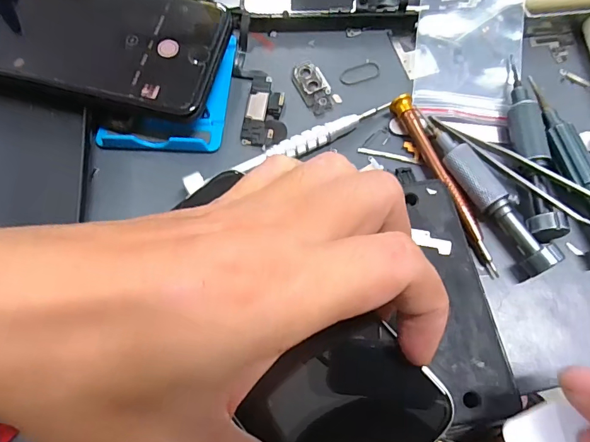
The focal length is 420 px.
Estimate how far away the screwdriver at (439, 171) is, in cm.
21.8
